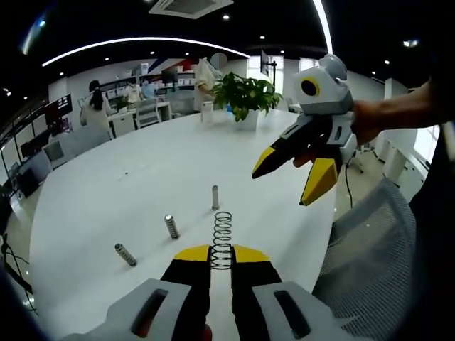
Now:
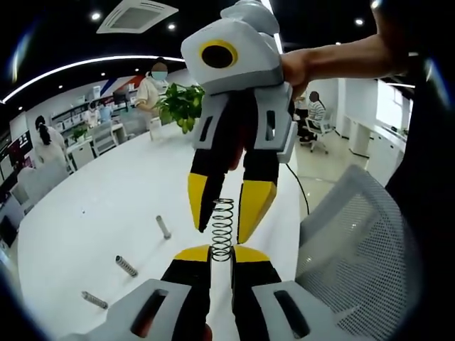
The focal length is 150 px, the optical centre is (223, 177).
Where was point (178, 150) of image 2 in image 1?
[228, 136]
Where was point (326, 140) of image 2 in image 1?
[363, 159]
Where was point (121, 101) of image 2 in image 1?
[169, 80]
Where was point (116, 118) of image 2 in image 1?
[162, 97]
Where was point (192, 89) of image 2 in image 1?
[249, 81]
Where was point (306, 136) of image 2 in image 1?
hidden
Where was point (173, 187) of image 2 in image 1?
[224, 167]
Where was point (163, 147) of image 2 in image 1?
[213, 130]
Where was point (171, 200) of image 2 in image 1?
[221, 178]
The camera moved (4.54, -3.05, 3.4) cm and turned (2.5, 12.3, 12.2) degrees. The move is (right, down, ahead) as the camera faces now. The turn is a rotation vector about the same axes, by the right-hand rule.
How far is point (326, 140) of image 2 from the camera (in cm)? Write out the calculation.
Same point in image 1: (363, 159)
Lens distortion: too large to triangulate
Depth by eye ≈ 333.3 cm
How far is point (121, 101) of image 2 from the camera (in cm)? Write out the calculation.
Same point in image 1: (169, 80)
Lens distortion: too large to triangulate
Depth by eye ≈ 294.0 cm
